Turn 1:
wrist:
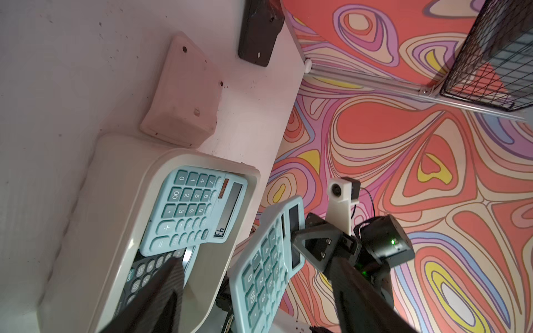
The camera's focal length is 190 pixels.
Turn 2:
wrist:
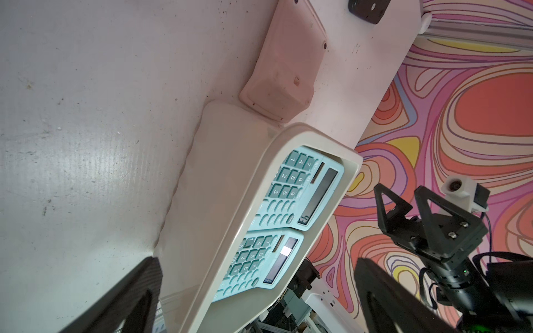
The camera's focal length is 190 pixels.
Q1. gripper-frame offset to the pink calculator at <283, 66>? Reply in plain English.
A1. You'd move 0.020 m right, 0.085 m up and 0.206 m forward.

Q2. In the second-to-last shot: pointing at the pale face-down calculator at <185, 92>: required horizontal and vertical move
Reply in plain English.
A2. Jog 0.127 m left and 0.050 m up.

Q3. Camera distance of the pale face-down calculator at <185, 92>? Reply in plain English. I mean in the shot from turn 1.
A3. Somewhere near 0.286 m.

